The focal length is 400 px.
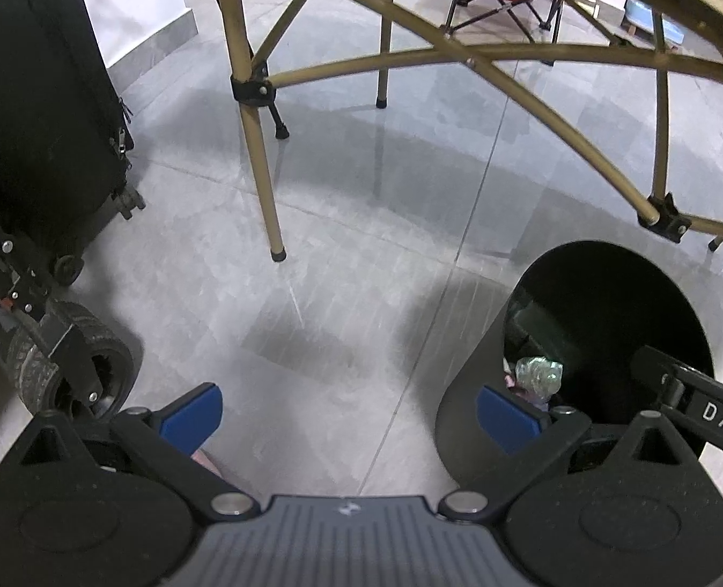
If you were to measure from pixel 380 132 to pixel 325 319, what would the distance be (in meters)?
0.407

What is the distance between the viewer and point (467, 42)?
0.953m

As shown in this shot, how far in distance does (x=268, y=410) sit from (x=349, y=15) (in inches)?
45.00

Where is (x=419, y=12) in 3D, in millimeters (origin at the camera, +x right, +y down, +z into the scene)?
(191, -902, 1046)

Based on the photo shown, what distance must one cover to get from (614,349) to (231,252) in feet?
1.803

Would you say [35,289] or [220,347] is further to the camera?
[220,347]

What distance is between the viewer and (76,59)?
0.378 m

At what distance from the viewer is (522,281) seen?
0.278m

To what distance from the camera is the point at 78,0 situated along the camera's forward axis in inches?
13.04

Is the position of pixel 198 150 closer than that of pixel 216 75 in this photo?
Yes

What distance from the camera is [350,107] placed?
2.559 feet

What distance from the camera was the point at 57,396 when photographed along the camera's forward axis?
1.244 ft

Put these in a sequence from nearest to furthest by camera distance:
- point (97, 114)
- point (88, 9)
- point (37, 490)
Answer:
point (37, 490) → point (97, 114) → point (88, 9)

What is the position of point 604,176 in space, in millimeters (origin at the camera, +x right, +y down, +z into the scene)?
(185, -88, 255)

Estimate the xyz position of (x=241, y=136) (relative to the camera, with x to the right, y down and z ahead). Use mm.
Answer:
(-240, -315, 738)

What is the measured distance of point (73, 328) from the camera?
0.341 metres

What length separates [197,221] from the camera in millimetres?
635

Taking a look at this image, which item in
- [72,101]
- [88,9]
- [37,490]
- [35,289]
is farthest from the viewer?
[88,9]

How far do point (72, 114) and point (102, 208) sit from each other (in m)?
0.268

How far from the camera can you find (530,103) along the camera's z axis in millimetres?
237

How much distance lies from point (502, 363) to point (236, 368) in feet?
1.259

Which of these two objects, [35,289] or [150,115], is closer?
[35,289]

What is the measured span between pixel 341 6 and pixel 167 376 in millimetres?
1203
